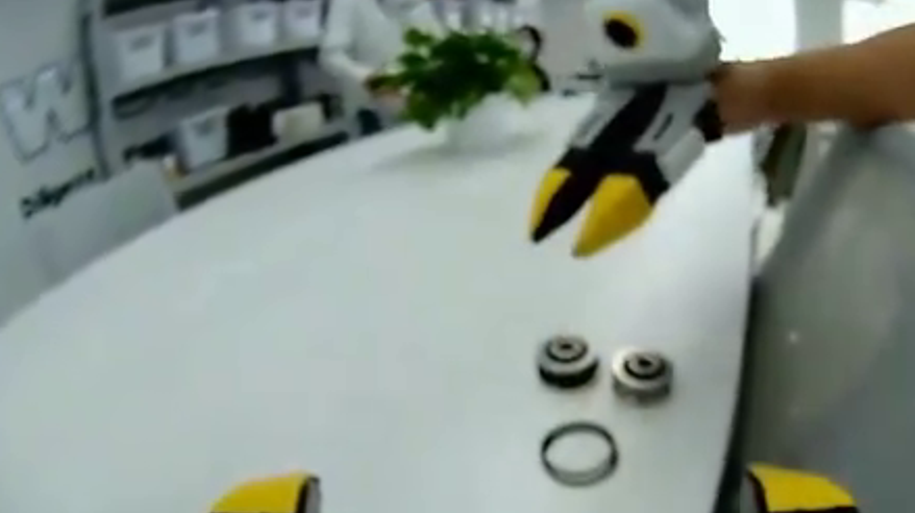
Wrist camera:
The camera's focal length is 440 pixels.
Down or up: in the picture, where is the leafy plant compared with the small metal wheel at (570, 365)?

up

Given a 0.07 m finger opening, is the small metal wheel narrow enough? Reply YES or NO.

YES

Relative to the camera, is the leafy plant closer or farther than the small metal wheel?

farther

